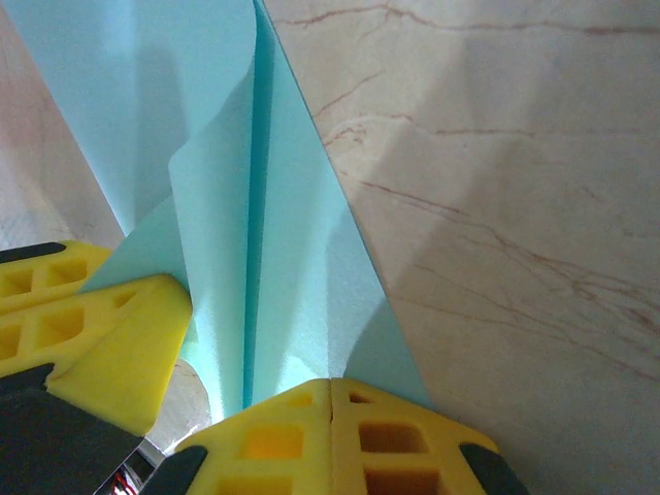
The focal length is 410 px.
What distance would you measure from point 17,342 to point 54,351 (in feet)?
0.047

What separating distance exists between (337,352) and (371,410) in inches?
0.61

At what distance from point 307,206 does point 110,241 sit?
11.6cm

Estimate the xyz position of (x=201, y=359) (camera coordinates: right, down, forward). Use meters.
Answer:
(-0.038, 0.034, 0.123)

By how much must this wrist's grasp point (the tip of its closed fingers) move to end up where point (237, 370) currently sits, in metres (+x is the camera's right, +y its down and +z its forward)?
(-0.027, 0.000, 0.023)

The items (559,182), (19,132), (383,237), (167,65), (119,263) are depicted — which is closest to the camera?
(559,182)

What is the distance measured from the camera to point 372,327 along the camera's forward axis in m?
0.077

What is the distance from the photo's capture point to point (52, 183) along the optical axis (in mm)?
181

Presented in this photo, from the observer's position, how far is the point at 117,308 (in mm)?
103

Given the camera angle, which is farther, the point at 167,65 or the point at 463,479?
the point at 167,65

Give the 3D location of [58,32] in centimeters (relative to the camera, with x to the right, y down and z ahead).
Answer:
(-7.8, -6.3, 11.7)

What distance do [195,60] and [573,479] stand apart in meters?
0.098

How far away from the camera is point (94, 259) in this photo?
116 millimetres

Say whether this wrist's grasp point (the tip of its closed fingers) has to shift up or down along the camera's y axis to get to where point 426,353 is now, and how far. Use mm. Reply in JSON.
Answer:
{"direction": "up", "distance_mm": 17}

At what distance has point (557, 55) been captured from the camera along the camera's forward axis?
4.2 centimetres

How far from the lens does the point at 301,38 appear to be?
0.062 metres

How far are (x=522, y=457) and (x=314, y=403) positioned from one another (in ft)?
0.121

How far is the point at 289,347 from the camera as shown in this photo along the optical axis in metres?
0.098

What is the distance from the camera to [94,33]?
10.3 cm

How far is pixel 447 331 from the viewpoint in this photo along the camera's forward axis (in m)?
0.065

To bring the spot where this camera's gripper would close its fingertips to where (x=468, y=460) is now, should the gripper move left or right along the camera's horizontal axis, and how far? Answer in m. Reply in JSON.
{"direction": "right", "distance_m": 0.019}

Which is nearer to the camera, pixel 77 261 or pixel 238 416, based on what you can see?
pixel 238 416

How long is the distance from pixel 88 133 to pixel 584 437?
0.492 ft

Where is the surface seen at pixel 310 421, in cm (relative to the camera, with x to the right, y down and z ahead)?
(-0.3, 3.0, 7.1)

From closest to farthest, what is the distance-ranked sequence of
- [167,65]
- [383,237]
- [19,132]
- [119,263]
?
[383,237], [167,65], [119,263], [19,132]

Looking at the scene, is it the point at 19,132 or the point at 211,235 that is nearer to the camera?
the point at 211,235

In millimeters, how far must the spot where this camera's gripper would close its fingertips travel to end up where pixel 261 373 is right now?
28
